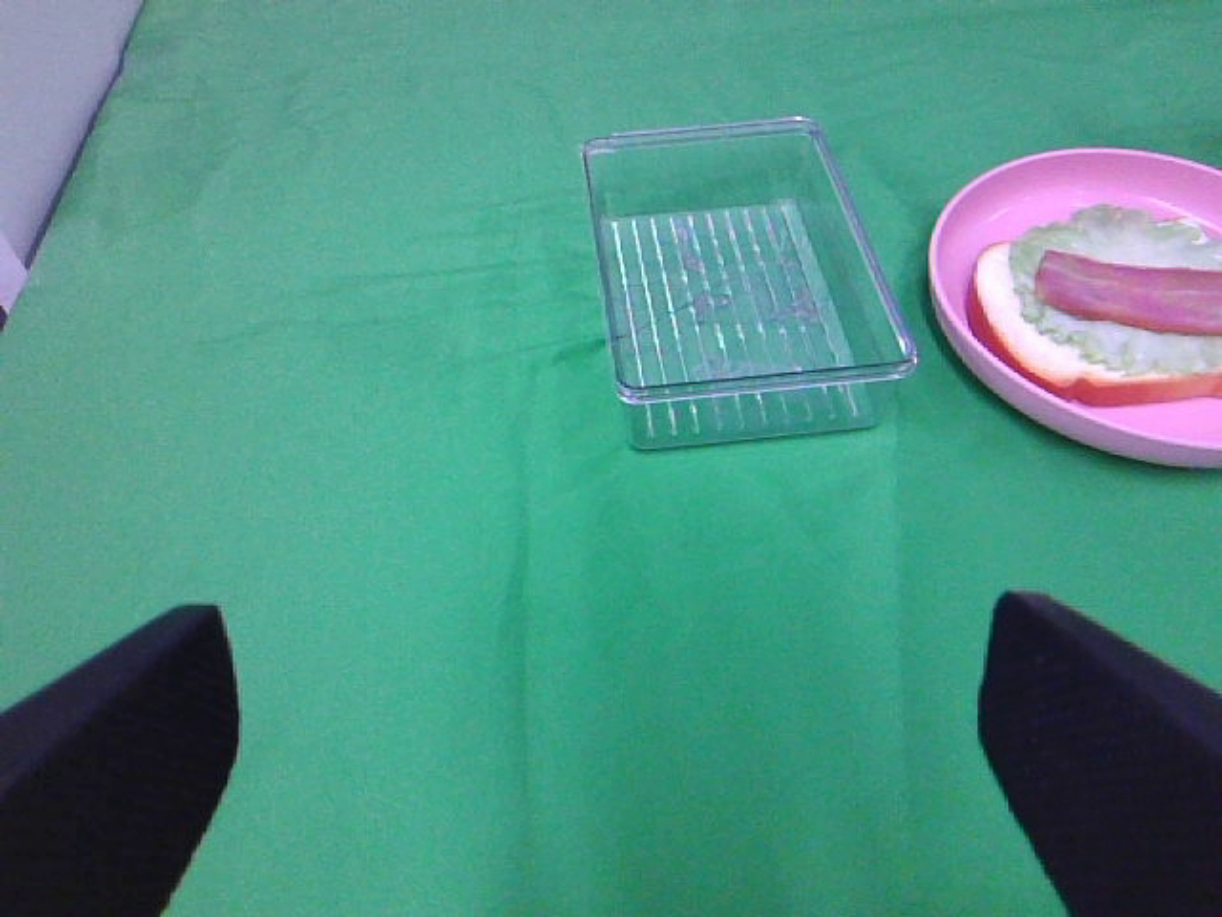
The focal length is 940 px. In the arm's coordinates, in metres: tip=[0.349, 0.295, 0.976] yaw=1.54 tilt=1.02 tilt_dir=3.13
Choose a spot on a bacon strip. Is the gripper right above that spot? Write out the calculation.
Bacon strip: at (1177, 300)
Spot straight below the gripper: below the picture
Error right in the picture ≈ 0.269 m
Error up in the picture ≈ 0.269 m
Picture right, in the arm's axes = (cos(yaw), sin(yaw)) = (cos(1.54), sin(1.54)) = (0.031, 1.000)
Picture up, in the arm's axes = (-sin(yaw), cos(yaw)) = (-1.000, 0.031)
Move = error right × picture right + error up × picture up = 0.269 × (0.031, 1.000) + 0.269 × (-1.000, 0.031) = (-0.261, 0.277) m
New position = tip + move = (0.349, 0.295) + (-0.261, 0.277) = (0.088, 0.572) m
Length of the move = √((-0.261)² + 0.277²) = 0.381 m
Lined up (within 0.02 m)? 0.381 ≥ 0.02, so no
